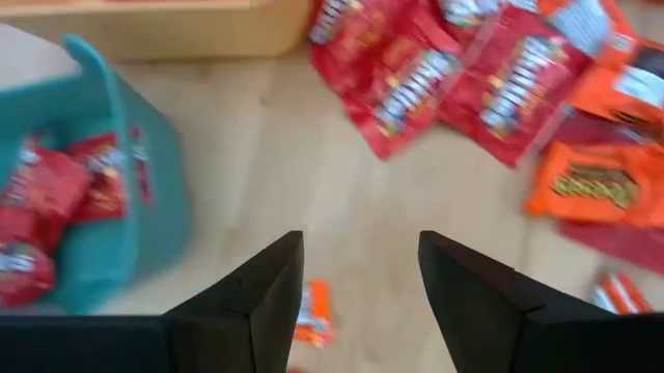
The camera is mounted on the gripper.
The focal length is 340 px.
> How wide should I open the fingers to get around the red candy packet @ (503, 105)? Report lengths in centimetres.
Around 7 centimetres across.
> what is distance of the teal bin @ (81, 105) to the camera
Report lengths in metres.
Close to 0.23 metres.
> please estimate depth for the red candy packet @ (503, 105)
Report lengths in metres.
0.21 metres or so.
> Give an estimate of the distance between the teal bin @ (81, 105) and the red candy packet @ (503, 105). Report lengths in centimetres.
roughly 28 centimetres
